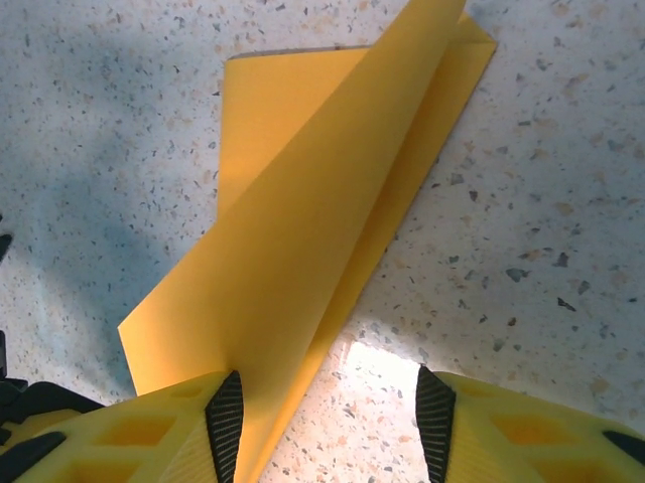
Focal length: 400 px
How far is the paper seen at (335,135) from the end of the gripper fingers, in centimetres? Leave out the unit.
5.9

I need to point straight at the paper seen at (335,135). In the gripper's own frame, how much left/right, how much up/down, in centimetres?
0.1 to the right, then 5.5 up

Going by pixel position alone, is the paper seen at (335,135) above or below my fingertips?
above

